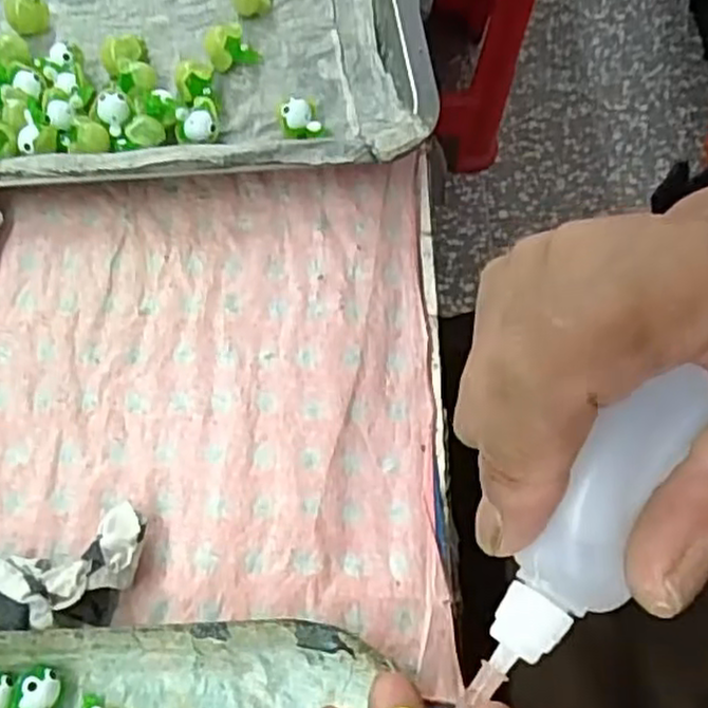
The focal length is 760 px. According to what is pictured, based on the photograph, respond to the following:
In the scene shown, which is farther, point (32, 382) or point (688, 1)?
point (688, 1)

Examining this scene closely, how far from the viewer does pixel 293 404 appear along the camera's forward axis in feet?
1.037

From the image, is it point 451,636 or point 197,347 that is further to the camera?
point 197,347

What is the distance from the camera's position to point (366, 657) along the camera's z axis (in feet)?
0.826

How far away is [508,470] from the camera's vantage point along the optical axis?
0.572 feet

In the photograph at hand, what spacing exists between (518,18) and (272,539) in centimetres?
93.7

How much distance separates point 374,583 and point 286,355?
102 mm

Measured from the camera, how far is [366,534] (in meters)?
0.299

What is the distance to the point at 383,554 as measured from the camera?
0.296 metres

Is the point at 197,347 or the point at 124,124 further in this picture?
the point at 124,124

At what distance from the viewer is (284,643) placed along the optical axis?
0.831ft

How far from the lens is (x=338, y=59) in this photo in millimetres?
396

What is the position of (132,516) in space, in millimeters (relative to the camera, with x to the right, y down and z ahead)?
(-81, 60, 269)

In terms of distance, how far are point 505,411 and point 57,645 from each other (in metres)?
0.173

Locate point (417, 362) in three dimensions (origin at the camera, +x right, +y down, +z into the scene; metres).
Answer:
(0.027, 0.005, 0.339)

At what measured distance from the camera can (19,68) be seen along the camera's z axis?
354 millimetres

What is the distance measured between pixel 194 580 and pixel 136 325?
0.113m

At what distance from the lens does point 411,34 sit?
0.385m

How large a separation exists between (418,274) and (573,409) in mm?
208

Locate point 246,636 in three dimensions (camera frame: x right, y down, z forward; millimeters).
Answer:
(-37, 96, 250)

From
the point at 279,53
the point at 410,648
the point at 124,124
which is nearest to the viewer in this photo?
the point at 410,648

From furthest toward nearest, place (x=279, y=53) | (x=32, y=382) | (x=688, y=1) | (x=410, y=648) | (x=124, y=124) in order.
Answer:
1. (x=688, y=1)
2. (x=279, y=53)
3. (x=124, y=124)
4. (x=32, y=382)
5. (x=410, y=648)

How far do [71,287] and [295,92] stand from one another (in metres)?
0.150
